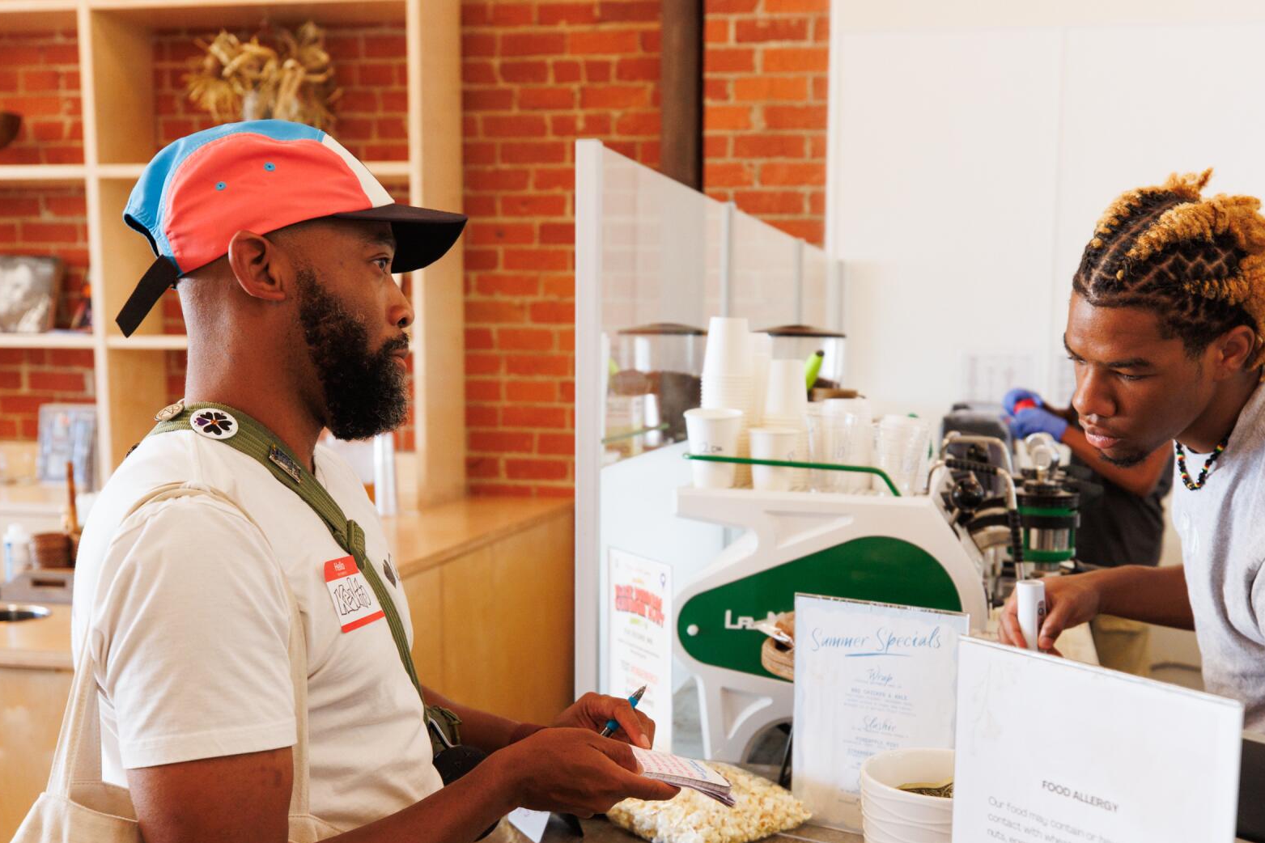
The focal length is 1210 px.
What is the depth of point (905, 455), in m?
2.02
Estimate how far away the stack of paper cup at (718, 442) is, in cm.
200.4
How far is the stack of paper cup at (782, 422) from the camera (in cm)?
214.3
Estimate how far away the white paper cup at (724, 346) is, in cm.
213.1
